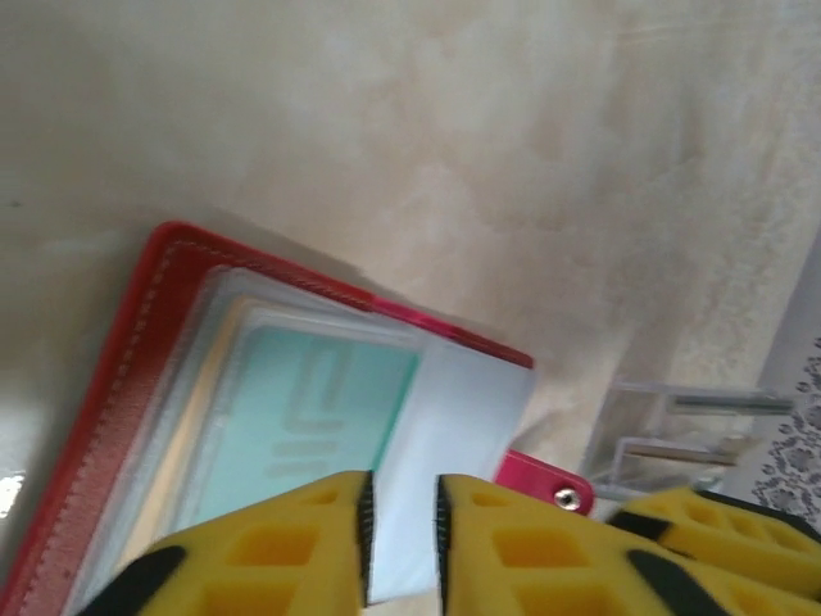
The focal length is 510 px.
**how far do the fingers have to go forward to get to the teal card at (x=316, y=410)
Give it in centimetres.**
3.3 centimetres

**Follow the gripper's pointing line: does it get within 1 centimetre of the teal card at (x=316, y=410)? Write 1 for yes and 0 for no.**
0

